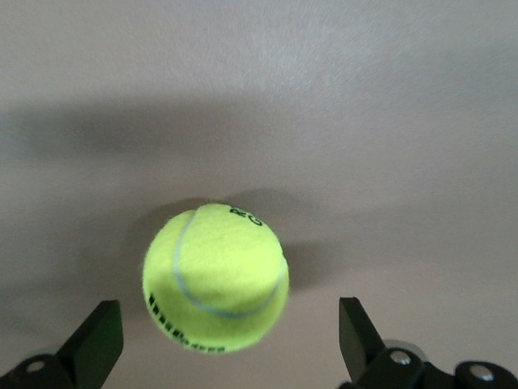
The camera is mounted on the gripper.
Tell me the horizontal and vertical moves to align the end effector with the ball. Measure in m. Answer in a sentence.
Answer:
Move 0.004 m to the left and 0.020 m up.
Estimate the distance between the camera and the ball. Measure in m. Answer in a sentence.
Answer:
It's about 0.146 m away.
